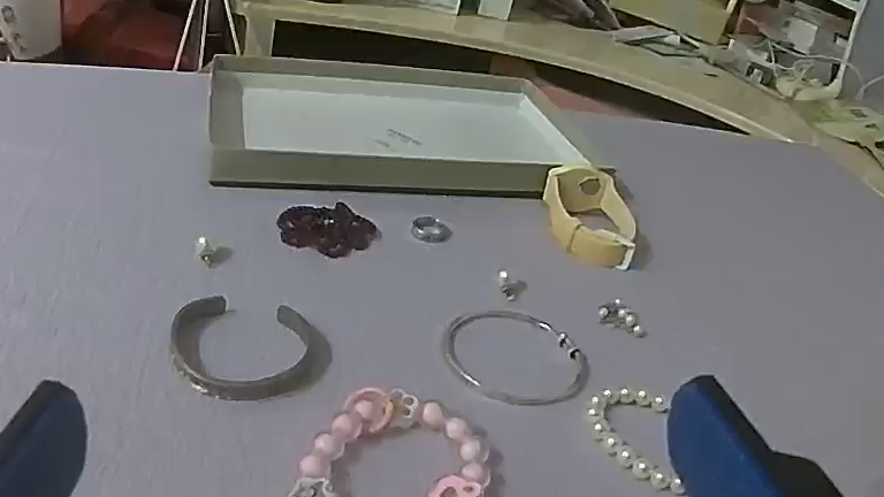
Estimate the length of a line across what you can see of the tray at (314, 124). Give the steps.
Real size ≈ 30.7 cm
Edges: (208, 120), (578, 135)
Size in pixels = √((578 − 208)² + (135 − 120)²) = 370 px
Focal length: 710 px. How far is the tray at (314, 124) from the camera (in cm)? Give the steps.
Depth = focal length × real size ÷ size in pixels = 710 × 30.7 ÷ 370 = 58.9 cm
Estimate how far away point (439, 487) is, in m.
0.26
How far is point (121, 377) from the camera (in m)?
0.29
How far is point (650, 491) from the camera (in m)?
0.28
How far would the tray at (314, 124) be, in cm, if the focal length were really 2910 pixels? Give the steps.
Depth = focal length × real size ÷ size in pixels = 2910 × 30.7 ÷ 370 = 241.5 cm
